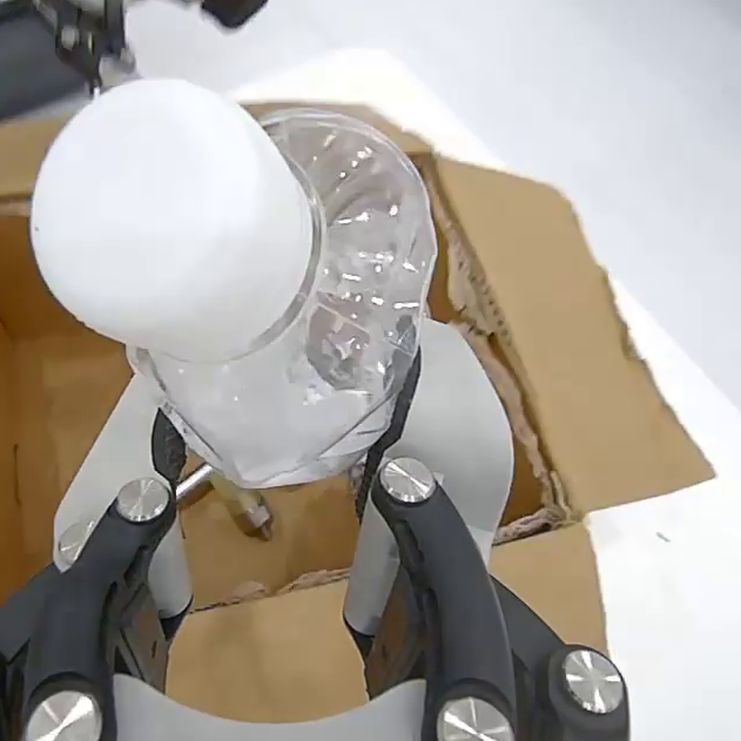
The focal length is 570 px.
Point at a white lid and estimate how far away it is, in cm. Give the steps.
Pixel: (167, 219)
Endpoints: (124, 341), (225, 97)
Apparent span = sqrt((225 - 124)**2 + (341 - 97)**2) = 264 px
Real span ~ 3.4 cm
Distance = focal length * real span / apparent span = 570 * 3.4 / 264 = 7.3 cm
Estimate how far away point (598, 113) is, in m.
1.569
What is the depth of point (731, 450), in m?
0.463
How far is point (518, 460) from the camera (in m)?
0.299
